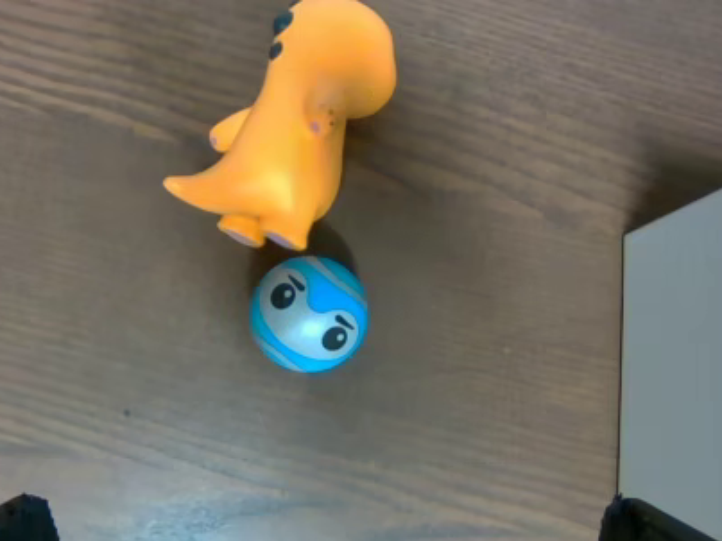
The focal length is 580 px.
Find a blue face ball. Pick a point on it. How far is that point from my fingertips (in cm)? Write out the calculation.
Where the fingertips would meet: at (315, 529), depth ≈ 9.5 cm
Blue face ball: at (310, 310), depth ≈ 26.6 cm
Forward = object depth − fingertip depth = 26.6 − 9.5 = 17.1 cm
Right of the fingertips ≈ -0.4 cm
Down from the fingertips ≈ -3.9 cm
Distance = √(forward² + right² + down²) = √(17.1² + (-0.4)² + (-3.9)²) = 17.5 cm
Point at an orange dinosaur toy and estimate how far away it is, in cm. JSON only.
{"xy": [271, 181], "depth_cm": 27.6}
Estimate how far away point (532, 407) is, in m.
0.332
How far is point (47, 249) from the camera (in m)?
0.319
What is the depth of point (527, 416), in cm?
33.1
